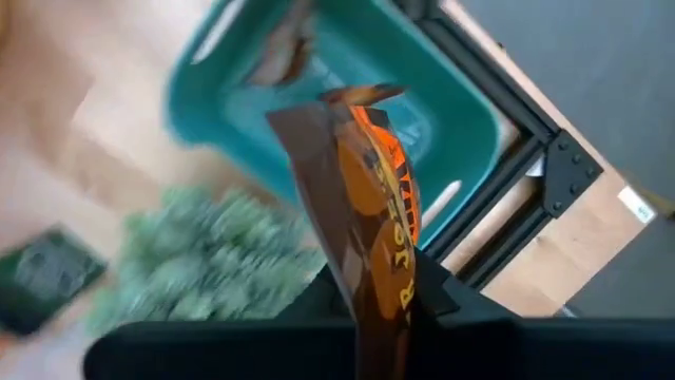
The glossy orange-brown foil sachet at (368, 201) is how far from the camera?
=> It's about 6.3 centimeters away.
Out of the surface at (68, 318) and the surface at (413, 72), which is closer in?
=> The surface at (413, 72) is the nearer one.
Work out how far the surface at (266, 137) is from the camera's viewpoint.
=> 29.6 centimeters or so.
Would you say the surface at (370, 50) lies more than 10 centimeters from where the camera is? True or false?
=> True.
